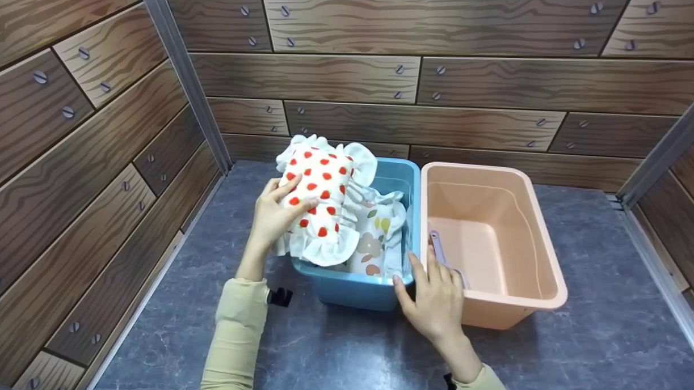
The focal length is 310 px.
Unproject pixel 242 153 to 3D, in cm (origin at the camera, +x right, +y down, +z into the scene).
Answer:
(-34.6, -13.7, 100.2)

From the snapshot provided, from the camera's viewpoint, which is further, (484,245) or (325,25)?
(484,245)

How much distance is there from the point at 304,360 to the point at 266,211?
1.049ft

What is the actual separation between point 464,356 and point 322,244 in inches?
10.33

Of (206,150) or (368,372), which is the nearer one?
(368,372)

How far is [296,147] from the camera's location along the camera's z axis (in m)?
0.59

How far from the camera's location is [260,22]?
26.87 inches

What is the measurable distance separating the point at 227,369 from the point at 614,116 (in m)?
0.94

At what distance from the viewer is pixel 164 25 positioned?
2.286 feet

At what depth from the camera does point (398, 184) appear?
0.78 m

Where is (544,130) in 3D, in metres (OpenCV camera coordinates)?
(0.490, -0.162, 0.775)

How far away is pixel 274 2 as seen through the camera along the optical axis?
648mm

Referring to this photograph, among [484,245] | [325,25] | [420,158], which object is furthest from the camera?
[420,158]

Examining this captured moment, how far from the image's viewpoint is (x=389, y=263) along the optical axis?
698 millimetres

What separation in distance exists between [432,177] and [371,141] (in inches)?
9.11

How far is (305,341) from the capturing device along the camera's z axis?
24.83 inches

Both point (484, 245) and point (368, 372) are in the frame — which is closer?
point (368, 372)

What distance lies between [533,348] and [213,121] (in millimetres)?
965

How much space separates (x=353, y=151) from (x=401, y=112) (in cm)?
25.8

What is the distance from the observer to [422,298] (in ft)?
1.59

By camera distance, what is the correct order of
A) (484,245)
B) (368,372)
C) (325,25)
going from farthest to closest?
(484,245) > (325,25) > (368,372)

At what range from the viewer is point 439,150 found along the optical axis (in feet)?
2.86

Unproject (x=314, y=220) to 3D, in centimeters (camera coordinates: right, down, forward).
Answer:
(-5.4, 4.2, 51.9)
